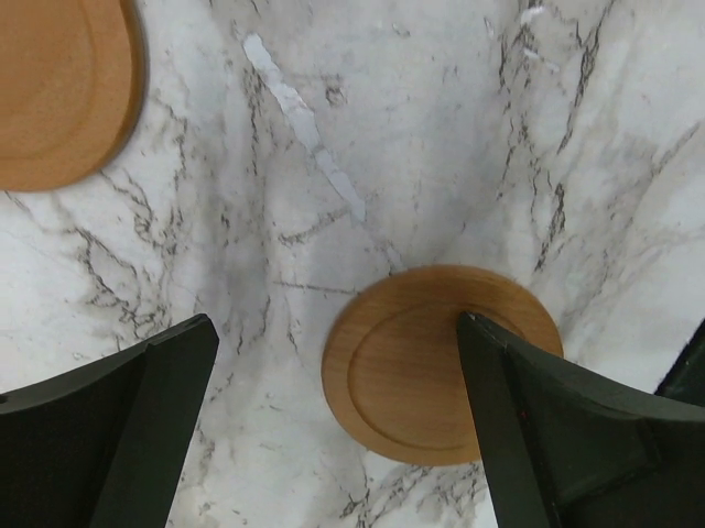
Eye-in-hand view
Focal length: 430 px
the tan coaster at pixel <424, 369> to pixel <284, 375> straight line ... 6 cm
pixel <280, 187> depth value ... 14 cm
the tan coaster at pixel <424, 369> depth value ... 16 cm
